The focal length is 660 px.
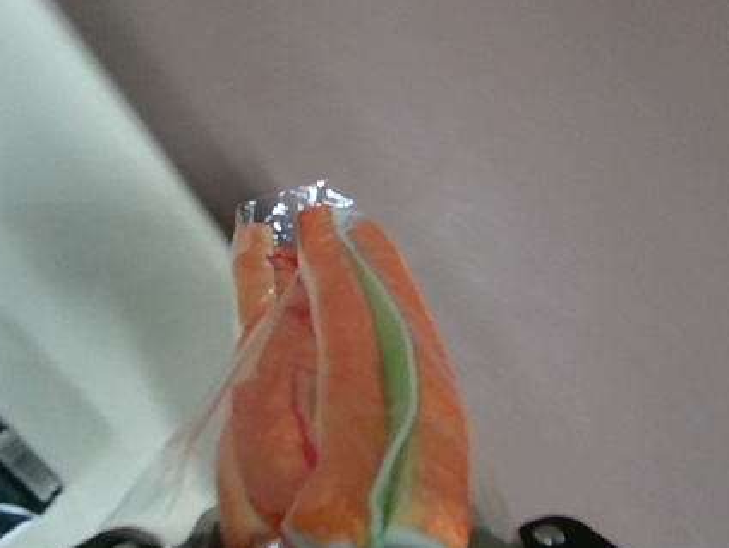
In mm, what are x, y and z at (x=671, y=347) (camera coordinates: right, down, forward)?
(151, 36, 319)

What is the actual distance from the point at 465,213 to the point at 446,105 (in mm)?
50

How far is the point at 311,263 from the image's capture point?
0.492ft

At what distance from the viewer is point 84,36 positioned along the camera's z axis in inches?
10.78

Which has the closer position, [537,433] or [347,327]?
[347,327]

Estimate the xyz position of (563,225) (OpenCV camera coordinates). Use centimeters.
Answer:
(9.4, -2.3, 30.7)

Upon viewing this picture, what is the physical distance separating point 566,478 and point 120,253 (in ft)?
0.76

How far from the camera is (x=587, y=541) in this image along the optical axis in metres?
0.10

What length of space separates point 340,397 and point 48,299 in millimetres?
208

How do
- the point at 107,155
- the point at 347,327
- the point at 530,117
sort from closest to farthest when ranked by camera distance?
the point at 347,327, the point at 107,155, the point at 530,117

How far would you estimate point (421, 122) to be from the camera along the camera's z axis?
29.4 centimetres

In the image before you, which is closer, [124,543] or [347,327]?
[124,543]

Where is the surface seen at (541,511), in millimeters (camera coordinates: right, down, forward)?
(85, 114, 320)

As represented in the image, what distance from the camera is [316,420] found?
0.376 ft

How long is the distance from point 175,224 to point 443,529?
0.692ft

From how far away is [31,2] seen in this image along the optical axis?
26.8 centimetres

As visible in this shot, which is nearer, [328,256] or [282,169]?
[328,256]

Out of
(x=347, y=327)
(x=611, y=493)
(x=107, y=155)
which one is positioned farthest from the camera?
(x=611, y=493)

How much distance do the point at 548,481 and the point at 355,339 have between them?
8.99 inches

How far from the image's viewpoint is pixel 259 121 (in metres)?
0.29

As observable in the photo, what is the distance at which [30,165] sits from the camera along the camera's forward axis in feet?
0.90

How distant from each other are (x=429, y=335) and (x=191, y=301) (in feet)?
0.58

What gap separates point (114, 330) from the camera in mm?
285
